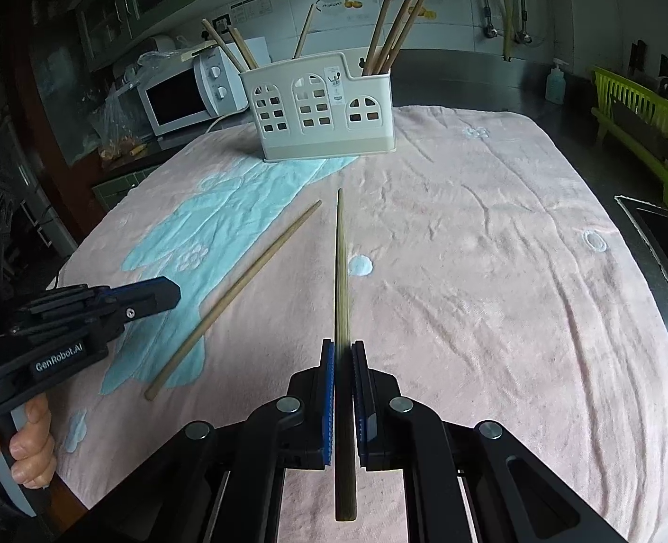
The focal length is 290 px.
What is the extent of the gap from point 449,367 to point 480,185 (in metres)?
0.211

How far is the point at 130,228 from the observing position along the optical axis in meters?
0.358

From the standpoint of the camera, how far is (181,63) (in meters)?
0.681

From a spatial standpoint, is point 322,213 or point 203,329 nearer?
point 203,329

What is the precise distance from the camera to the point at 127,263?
294 mm

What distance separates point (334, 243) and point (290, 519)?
207 millimetres

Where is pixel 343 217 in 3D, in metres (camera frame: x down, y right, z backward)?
(-0.050, 0.009, -0.269)

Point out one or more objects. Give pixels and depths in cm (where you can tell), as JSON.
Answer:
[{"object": "cream utensil holder", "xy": [320, 110], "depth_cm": 33.1}, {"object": "white microwave", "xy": [183, 95], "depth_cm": 76.9}, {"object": "green dish rack", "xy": [657, 142]}, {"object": "wooden chopstick", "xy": [339, 262]}]

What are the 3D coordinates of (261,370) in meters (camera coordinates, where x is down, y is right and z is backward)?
(0.063, -0.047, -0.175)

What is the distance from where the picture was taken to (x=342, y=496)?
76 millimetres

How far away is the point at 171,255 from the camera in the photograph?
287mm

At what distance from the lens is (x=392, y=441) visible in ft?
0.222

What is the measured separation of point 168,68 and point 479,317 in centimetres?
111.5

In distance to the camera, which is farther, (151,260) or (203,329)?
(151,260)

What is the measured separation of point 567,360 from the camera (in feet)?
0.440

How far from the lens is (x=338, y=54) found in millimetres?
271

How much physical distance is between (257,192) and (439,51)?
938 millimetres
